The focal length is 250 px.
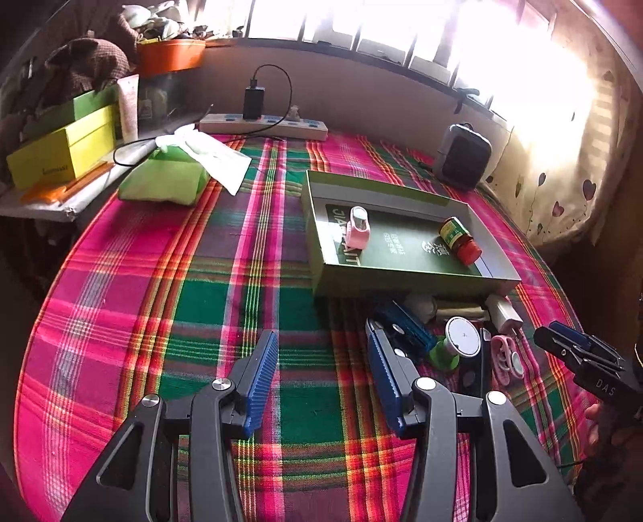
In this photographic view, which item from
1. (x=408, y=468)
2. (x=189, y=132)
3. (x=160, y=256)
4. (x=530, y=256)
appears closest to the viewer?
(x=408, y=468)

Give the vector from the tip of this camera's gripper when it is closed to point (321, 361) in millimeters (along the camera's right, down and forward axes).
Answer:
(1, 23, 25)

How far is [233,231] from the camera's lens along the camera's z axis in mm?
220

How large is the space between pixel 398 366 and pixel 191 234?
20.5 cm

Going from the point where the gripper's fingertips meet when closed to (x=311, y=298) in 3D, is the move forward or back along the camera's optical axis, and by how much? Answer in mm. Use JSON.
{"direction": "forward", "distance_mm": 58}

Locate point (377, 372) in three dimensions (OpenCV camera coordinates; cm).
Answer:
(2.3, 4.1, 9.4)

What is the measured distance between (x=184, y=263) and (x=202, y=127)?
13.96 inches

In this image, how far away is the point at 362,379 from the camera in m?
0.152

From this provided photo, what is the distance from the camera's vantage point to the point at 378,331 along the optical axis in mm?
111

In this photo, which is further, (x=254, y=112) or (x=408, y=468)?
(x=254, y=112)

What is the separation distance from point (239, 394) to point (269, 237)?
17.0 cm

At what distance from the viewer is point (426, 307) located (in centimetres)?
18.6

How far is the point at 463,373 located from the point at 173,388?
8.05 inches

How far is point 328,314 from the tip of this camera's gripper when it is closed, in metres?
0.052

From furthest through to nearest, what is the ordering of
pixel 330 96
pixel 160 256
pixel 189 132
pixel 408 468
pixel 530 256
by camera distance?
1. pixel 330 96
2. pixel 530 256
3. pixel 189 132
4. pixel 160 256
5. pixel 408 468

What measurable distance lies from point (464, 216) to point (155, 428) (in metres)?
0.397

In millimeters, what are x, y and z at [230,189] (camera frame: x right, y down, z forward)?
(-91, -85, 229)

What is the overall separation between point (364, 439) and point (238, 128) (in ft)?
1.635

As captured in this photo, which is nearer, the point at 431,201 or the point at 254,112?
the point at 431,201

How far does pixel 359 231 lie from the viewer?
0.726ft

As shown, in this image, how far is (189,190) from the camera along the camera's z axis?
0.216 metres

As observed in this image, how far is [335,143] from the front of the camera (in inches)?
17.94

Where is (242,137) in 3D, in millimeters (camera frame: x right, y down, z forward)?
(-144, -250, 390)

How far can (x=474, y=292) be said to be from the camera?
0.696ft

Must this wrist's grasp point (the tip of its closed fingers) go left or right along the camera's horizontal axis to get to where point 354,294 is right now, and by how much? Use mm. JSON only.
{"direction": "right", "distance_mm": 26}

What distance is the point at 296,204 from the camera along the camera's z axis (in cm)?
26.8

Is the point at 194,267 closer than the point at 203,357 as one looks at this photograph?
No
